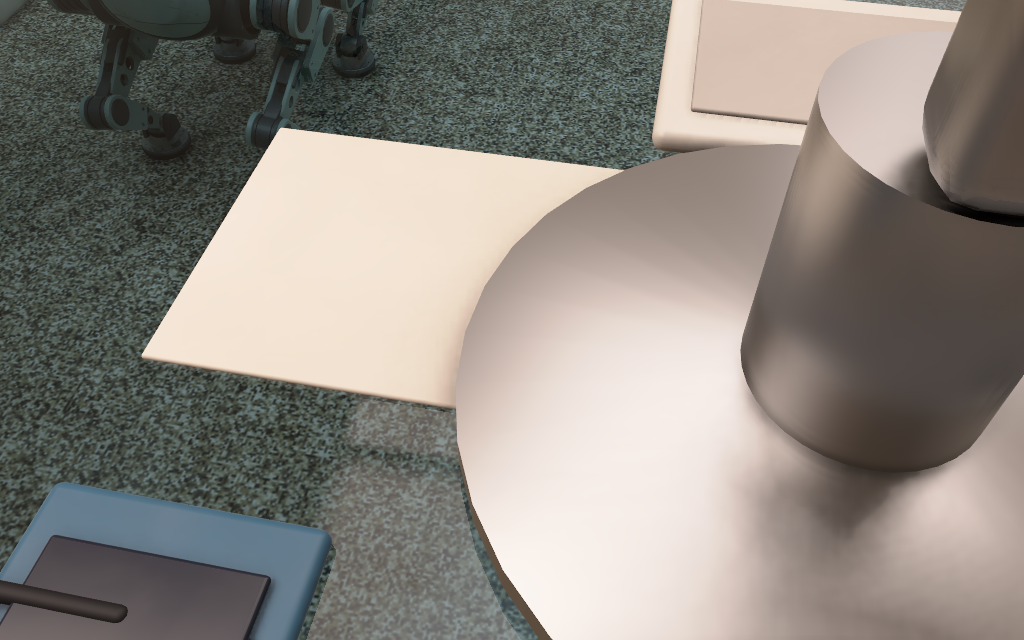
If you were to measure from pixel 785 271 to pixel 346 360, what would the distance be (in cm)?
20.3

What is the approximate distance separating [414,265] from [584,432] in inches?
5.66

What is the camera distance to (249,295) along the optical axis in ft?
1.427

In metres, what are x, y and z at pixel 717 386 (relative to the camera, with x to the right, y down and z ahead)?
(0.084, 0.027, 0.360)

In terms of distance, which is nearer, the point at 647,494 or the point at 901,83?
the point at 901,83

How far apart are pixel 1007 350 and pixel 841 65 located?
0.349 feet

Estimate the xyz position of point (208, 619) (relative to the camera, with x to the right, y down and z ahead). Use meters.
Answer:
(-0.109, 0.108, 0.315)

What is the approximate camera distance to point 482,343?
39.1 cm

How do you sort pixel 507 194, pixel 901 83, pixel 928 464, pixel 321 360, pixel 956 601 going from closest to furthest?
pixel 901 83
pixel 956 601
pixel 928 464
pixel 321 360
pixel 507 194

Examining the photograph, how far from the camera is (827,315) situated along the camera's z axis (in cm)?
29.4

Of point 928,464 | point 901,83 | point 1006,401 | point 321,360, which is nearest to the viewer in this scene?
point 901,83

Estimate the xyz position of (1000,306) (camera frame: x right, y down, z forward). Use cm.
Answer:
(14.5, -0.4, 26.1)

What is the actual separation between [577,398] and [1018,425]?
0.573ft

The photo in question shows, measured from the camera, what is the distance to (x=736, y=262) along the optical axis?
0.410 meters

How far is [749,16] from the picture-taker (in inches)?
22.85

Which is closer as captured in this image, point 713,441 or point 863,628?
point 863,628

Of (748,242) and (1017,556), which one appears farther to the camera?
(748,242)

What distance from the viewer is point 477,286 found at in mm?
439

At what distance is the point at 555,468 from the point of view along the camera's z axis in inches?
13.58

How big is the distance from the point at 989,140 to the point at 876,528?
0.159 metres

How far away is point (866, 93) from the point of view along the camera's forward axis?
0.279 metres

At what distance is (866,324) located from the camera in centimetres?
28.4

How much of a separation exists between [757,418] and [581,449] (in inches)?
2.79
